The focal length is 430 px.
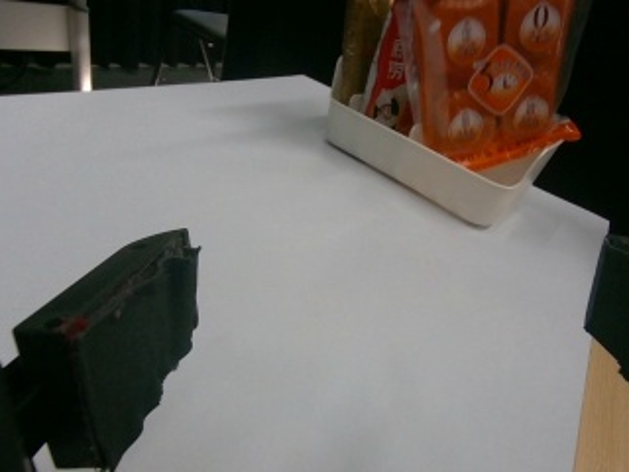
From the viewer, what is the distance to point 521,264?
14.55 inches

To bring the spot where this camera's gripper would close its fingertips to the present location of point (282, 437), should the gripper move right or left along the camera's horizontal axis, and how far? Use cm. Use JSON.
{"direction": "left", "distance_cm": 3.4}

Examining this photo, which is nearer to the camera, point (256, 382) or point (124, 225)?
point (256, 382)

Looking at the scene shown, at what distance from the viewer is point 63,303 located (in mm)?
66

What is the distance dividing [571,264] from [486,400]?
0.759 feet

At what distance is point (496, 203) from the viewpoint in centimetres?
38.6

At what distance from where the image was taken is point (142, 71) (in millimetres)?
2367

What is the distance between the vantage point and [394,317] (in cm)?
27.2

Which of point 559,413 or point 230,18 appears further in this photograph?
point 230,18

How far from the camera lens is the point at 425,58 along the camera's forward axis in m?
0.375

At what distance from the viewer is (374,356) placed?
24.0 centimetres

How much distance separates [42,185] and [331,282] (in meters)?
0.201

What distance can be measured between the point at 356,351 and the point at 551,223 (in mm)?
345

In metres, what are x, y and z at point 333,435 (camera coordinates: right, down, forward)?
(0.009, 0.091, 0.195)

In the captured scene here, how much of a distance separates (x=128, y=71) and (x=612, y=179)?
2.379m

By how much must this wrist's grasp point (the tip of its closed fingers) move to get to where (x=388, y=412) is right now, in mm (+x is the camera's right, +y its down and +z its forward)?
(18, 81, 99)

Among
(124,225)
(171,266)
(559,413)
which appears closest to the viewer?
(171,266)

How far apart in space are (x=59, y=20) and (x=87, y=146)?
157.1 centimetres

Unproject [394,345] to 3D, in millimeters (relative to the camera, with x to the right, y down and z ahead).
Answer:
(48, 65, 251)

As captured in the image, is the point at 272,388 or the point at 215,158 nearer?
the point at 272,388

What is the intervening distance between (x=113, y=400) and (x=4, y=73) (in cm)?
230.9

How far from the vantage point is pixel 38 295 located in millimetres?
223

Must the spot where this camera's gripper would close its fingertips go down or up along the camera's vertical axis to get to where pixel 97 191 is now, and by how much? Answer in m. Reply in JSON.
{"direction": "up", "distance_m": 0.038}

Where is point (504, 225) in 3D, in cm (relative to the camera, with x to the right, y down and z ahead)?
(19.7, -1.1, 42.8)

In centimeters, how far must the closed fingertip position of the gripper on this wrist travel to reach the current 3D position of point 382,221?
26.4

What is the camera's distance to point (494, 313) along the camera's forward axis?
300 mm

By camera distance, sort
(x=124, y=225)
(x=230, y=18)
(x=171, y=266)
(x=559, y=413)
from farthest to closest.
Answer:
(x=230, y=18) → (x=124, y=225) → (x=559, y=413) → (x=171, y=266)
